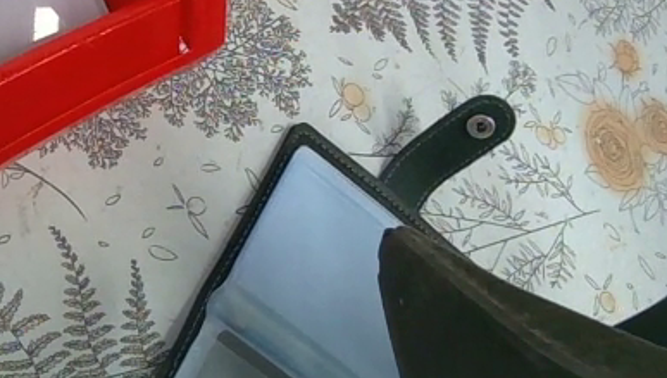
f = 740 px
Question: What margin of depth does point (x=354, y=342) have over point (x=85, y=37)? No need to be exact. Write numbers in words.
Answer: Seven centimetres

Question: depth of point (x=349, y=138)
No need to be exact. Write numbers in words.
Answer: Twenty-nine centimetres

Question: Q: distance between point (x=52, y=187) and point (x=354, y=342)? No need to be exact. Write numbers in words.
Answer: Eleven centimetres

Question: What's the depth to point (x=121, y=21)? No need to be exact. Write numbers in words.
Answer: Twenty centimetres

